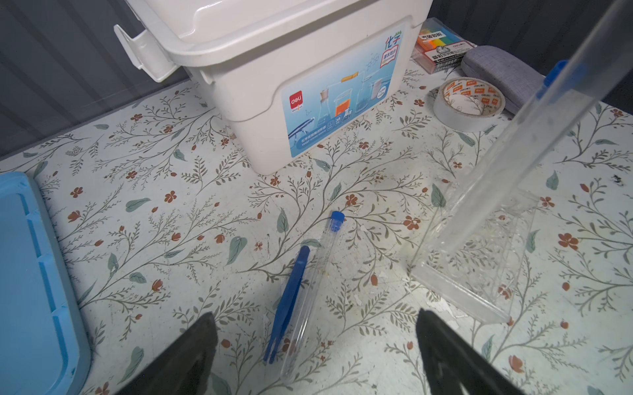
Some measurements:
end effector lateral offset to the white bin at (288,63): Left by 0.022 m.
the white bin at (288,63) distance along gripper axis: 0.166 m.
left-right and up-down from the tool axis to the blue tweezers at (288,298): Left by 0.025 m, down by 0.090 m.
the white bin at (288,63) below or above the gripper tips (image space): Above.
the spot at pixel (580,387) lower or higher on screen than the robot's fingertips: Lower.
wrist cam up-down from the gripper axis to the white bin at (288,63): Up by 0.099 m.
